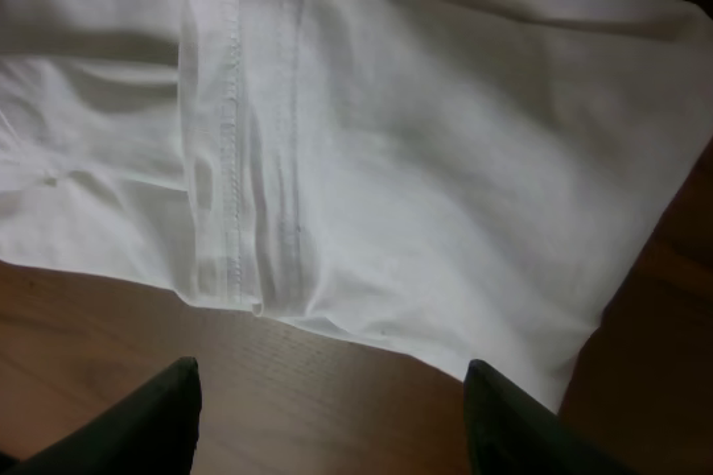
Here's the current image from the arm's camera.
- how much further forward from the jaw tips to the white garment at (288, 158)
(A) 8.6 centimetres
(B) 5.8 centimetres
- (A)
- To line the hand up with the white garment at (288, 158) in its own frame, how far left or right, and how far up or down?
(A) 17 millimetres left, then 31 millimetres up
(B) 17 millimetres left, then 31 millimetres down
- (A)
